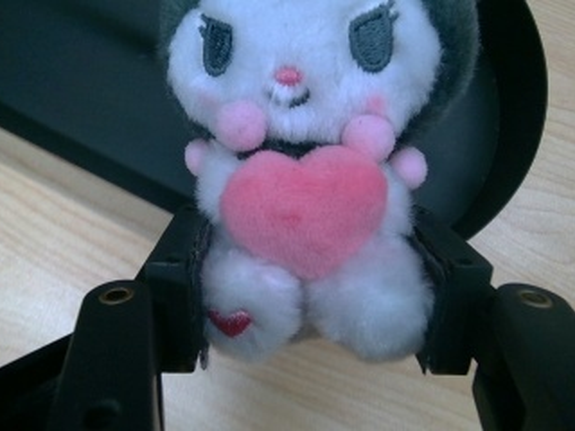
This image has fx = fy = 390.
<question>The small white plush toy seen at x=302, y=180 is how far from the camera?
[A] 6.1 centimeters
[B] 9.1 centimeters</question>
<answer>A</answer>
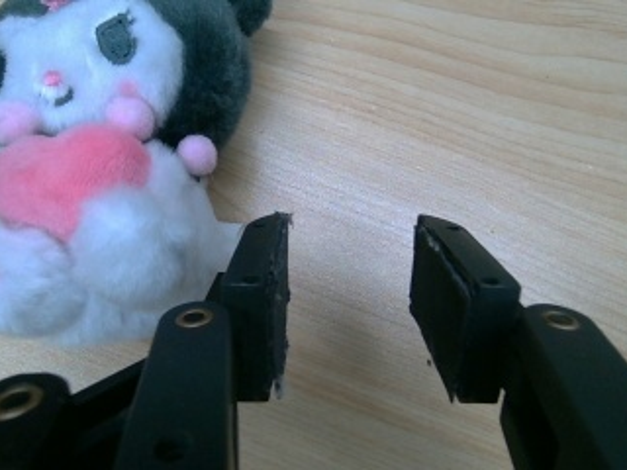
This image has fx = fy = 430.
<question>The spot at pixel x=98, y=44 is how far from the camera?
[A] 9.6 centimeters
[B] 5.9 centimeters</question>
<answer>A</answer>
